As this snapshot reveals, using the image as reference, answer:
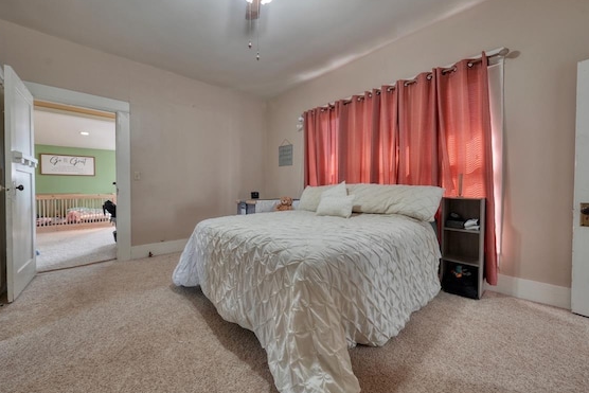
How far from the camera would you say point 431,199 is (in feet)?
7.35

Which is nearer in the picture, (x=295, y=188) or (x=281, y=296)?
(x=281, y=296)

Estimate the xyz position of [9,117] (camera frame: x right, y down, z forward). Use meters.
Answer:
(-2.36, -0.65, 1.84)

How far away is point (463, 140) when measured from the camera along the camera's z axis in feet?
7.90

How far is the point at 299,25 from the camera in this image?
2.49m

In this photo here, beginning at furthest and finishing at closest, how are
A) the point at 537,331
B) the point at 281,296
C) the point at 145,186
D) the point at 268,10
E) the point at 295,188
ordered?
the point at 295,188 > the point at 145,186 > the point at 268,10 > the point at 537,331 > the point at 281,296

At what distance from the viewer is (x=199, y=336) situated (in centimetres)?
155

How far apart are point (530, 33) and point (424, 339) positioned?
2.58 meters

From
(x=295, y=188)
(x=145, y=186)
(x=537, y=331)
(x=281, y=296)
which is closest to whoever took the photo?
(x=281, y=296)

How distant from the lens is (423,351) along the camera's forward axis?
4.86 ft

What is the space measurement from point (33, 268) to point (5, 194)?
1.05m

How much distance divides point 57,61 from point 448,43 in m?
4.25

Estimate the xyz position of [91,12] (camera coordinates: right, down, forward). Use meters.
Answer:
(-1.96, -1.77, 2.19)

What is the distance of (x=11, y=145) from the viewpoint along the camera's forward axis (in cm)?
186

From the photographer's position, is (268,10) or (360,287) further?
(268,10)

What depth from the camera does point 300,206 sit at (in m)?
3.09

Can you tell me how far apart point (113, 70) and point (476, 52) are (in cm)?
410

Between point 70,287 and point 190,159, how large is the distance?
2.18m

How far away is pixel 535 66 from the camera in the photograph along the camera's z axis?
214cm

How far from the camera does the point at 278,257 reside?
124 centimetres

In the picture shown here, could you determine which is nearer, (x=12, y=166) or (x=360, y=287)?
(x=360, y=287)

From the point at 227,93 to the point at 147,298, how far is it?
3363 mm

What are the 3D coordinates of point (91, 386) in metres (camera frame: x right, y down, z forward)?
(-0.98, 0.92, 1.12)
